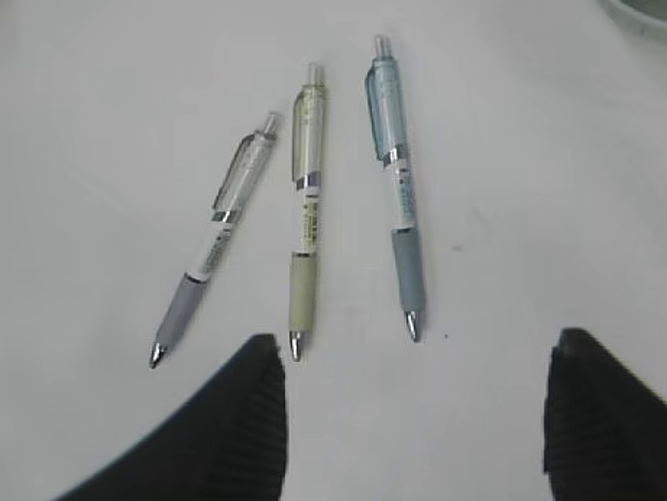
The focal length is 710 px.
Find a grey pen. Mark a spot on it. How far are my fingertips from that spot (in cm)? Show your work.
Where the fingertips would meet: pixel (411, 352), depth ≈ 12.1 cm
Grey pen: pixel (256, 149), depth ≈ 35.7 cm
Forward = object depth - fingertip depth = 35.7 - 12.1 = 23.6 cm
Right of the fingertips ≈ -8.0 cm
Down from the fingertips ≈ -5.2 cm
Distance = √(forward² + right² + down²) = √(23.6² + (-8.0)² + (-5.2)²) = 25.5 cm
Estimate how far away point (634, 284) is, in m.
0.330
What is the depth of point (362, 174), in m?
0.355
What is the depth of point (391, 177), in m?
0.347
